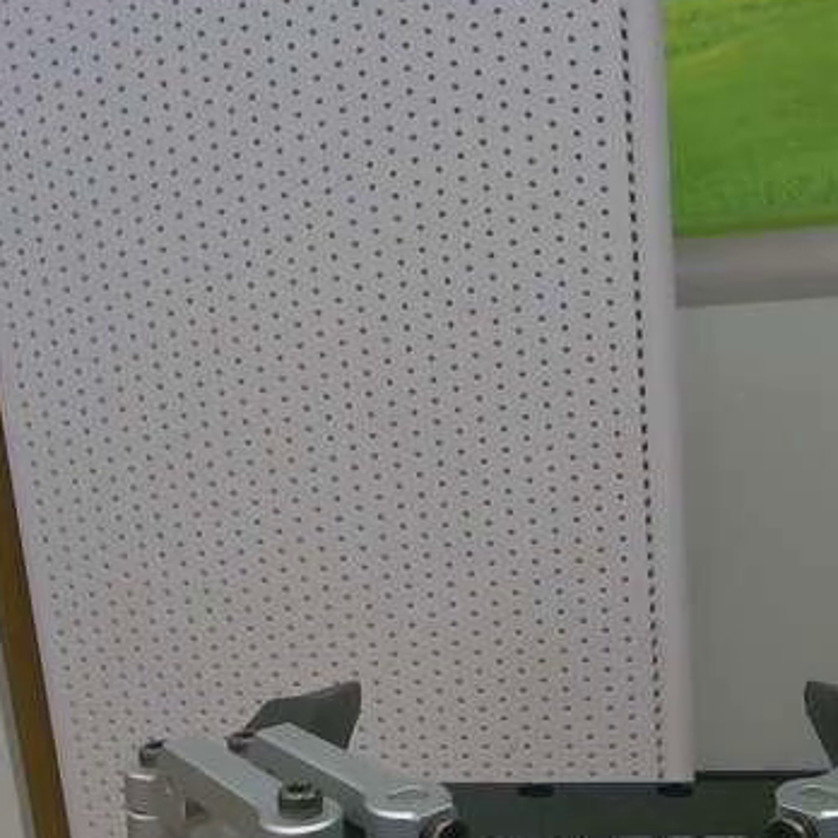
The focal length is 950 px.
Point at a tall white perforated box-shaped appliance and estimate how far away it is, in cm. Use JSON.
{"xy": [319, 374], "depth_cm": 72.0}
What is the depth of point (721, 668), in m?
1.277
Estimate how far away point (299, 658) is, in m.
0.769
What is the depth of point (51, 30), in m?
0.694
